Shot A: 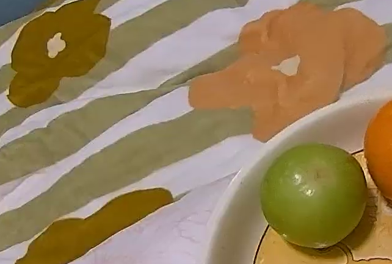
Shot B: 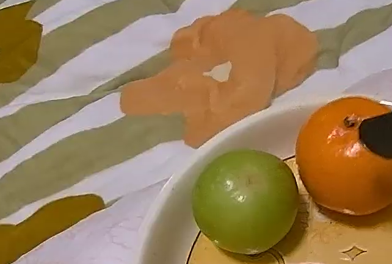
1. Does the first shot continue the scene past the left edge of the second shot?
yes
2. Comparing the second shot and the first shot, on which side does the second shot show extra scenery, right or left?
right
